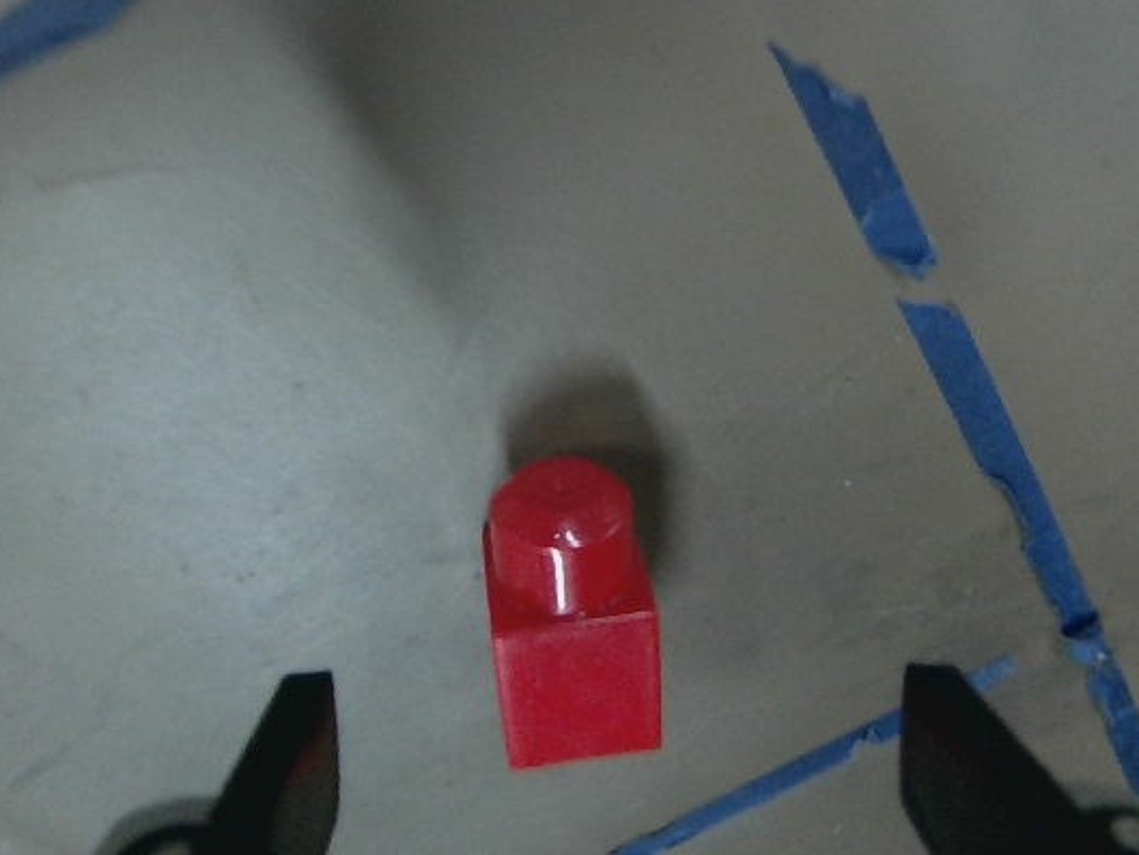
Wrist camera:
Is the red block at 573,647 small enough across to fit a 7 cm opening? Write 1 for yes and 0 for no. 1
